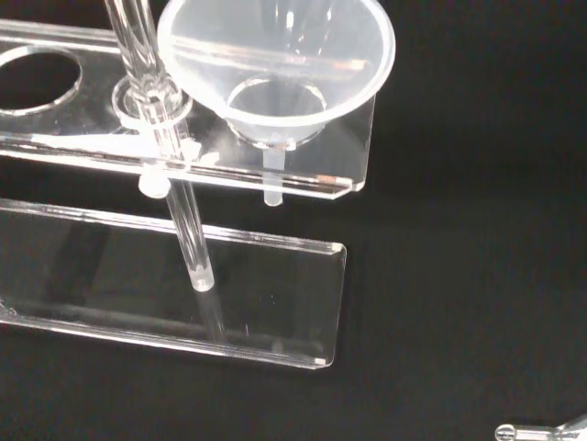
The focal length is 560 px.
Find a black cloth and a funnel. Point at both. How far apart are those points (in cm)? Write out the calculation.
Black cloth: pixel (463, 231), depth ≈ 43.9 cm
Funnel: pixel (280, 68), depth ≈ 25.4 cm
Difference across the image ≈ 15.8 cm
Depth difference = 43.9 − 25.4 = 18.5 cm
Distance = √(difference across the image² + depth difference²) = √(15.8² + 18.5²) = 24.3 cm
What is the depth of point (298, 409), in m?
0.359
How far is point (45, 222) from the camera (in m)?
0.433
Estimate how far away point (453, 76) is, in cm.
54.2
